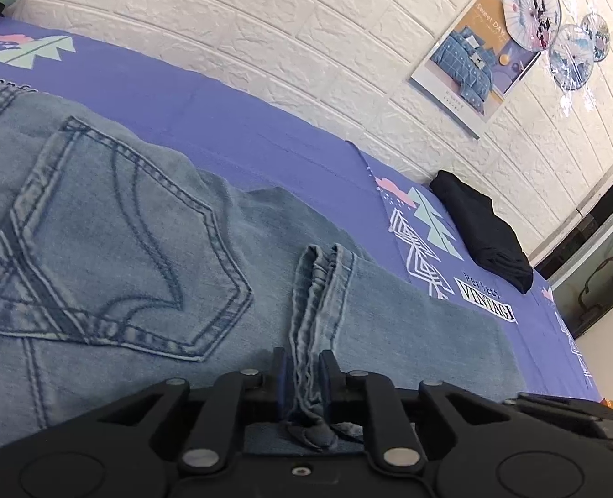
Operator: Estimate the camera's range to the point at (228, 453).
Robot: 6.0cm
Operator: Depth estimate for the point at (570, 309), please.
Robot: 110.6cm
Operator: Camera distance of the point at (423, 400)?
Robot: 8.8cm
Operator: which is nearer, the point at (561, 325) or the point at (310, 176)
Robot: the point at (310, 176)
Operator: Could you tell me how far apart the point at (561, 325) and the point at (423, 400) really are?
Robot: 80.7cm
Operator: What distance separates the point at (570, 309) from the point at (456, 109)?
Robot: 111.8cm
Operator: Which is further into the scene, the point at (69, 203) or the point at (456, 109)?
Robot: the point at (456, 109)
